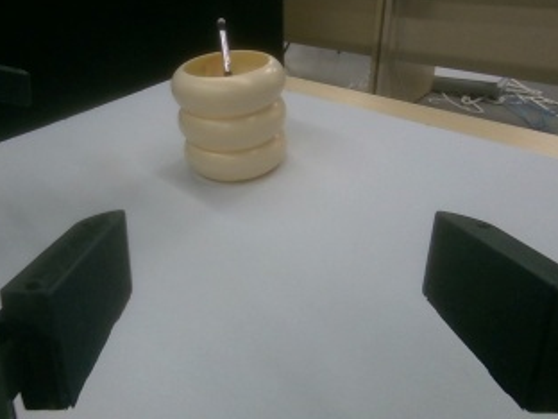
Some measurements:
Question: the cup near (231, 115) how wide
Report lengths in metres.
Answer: It measures about 0.095 metres.

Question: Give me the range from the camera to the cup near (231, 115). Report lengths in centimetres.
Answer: The camera is 32.6 centimetres from the cup near (231, 115).

